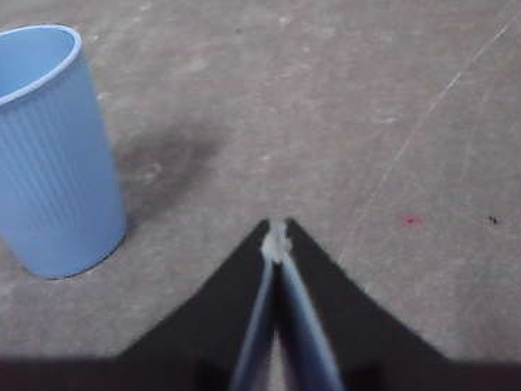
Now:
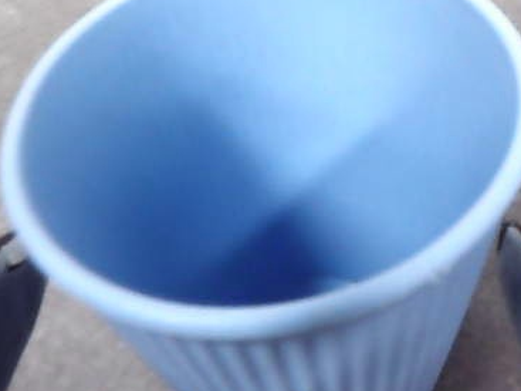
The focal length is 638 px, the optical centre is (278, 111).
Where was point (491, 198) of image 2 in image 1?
[53, 66]
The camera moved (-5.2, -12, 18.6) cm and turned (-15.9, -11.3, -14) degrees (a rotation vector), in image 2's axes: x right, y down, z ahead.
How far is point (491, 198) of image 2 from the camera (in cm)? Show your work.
In image 1: (53, 66)
Lens distortion: small
With the camera's turn undone = (53, 66) rotated by (15.9, 11.3, 14) degrees = (216, -153)
Parallax in y = -153 − 198 = -351 px
Pixels from centre = -153 − 111 = -264 px
Depth = (focal length × move down − pixels from centre × move ahead) / parallax = (638 × (-12) − (-264) × 18.6) / (-351) = (-7656 − (-4910.4)) / (-351) = -2745.6 / (-351) = 7.8 cm
